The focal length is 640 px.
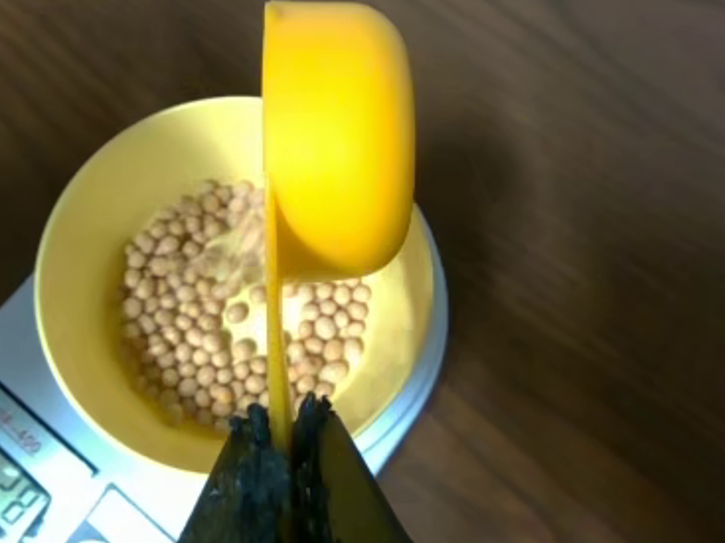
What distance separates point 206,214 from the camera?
0.228m

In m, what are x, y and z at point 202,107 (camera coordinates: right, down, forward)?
(-0.052, -0.054, 0.203)

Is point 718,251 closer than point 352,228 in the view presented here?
No

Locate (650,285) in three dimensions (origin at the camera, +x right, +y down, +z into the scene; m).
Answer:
(0.122, 0.005, 0.297)

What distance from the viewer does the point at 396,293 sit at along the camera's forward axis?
0.218 m

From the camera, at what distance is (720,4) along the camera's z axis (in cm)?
35.0

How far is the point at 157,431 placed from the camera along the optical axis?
191 millimetres

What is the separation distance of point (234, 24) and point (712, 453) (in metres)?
0.283

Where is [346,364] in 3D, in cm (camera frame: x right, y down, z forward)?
(-0.6, 3.2, 22.4)

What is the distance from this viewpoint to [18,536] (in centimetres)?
21.8

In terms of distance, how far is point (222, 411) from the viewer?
21.4cm

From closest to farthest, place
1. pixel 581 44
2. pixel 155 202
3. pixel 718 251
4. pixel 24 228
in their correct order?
pixel 155 202, pixel 24 228, pixel 718 251, pixel 581 44

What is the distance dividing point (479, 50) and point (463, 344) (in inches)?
5.85

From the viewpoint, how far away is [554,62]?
0.327 m

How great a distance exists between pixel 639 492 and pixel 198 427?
0.571 feet

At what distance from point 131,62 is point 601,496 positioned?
282 millimetres

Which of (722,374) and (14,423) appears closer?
(14,423)

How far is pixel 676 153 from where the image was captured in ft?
1.046

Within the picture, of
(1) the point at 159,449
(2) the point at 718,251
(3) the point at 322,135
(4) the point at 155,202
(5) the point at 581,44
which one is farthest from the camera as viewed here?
(5) the point at 581,44

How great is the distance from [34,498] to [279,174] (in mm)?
180

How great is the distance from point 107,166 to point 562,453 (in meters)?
0.204

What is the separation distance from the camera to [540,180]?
0.306 meters

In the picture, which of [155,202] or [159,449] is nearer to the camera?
[159,449]
